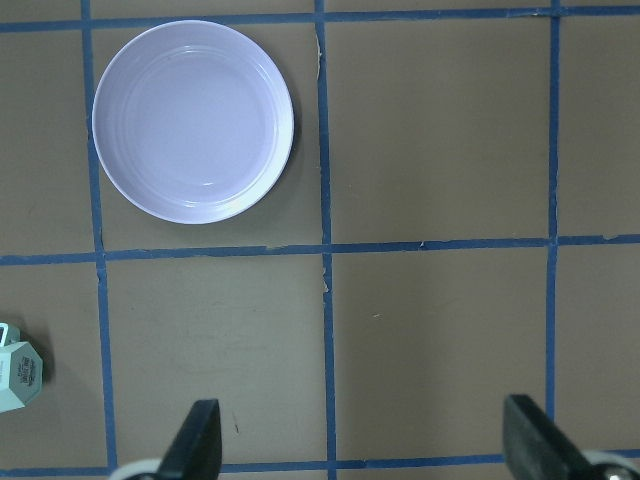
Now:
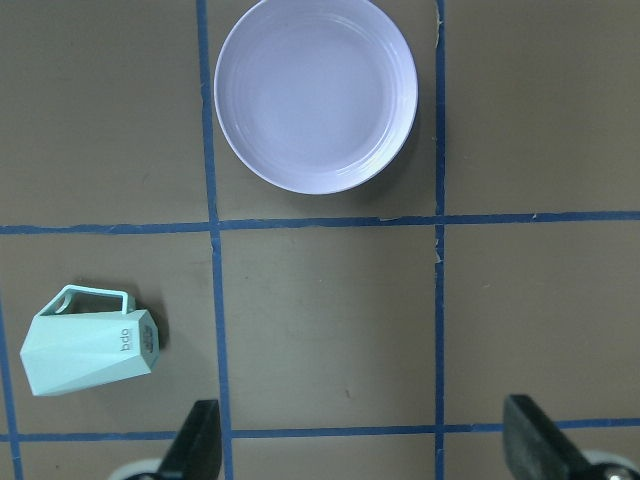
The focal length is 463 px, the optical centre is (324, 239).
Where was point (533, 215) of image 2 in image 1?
[420, 243]
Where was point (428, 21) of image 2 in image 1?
[310, 53]
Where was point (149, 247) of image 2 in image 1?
[35, 278]
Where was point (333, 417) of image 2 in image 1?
hidden
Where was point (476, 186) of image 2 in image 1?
[362, 215]
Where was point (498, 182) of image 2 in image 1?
[384, 211]
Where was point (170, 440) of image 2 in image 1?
[56, 477]
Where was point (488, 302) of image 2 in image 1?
[379, 332]
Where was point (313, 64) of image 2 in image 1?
[195, 96]
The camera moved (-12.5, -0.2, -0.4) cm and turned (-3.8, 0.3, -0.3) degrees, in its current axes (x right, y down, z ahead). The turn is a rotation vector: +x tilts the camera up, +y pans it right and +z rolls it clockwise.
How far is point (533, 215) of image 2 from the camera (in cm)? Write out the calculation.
Same point in image 1: (420, 243)
Lens distortion: small
Without the rotation = (420, 243) rotated by (3.8, -0.3, 0.3) degrees = (418, 213)
Parallax in x = 418 - 533 = -115 px
Pixels from centre = 418 - 324 = 94 px
Depth = (focal length * move right - pixels from centre * move ahead) / parallax = (463 * (-12.5) - 94 * (-0.4)) / (-115) = (-5787.5 - (-37.6)) / (-115) = -5749.9 / (-115) = 50.0 cm
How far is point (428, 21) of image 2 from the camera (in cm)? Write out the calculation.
Same point in image 1: (310, 53)
Lens distortion: small
Without the rotation = (310, 53) rotated by (3.8, -0.3, 0.3) degrees = (308, 16)
Parallax in x = 308 - 428 = -120 px
Pixels from centre = 308 - 324 = -16 px
Depth = (focal length * move right - pixels from centre * move ahead) / parallax = (463 * (-12.5) - (-16) * (-0.4)) / (-120) = (-5787.5 - 6.4) / (-120) = -5793.9 / (-120) = 48.3 cm
